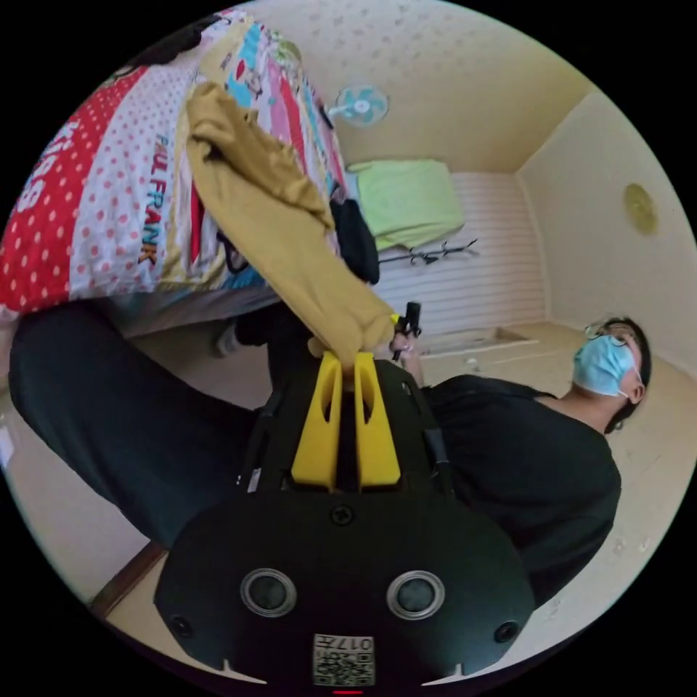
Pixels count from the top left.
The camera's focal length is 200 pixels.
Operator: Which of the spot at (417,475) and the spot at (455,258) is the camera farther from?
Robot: The spot at (455,258)
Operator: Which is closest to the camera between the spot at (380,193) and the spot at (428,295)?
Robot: The spot at (380,193)
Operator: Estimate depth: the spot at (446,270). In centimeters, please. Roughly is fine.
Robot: 218 cm
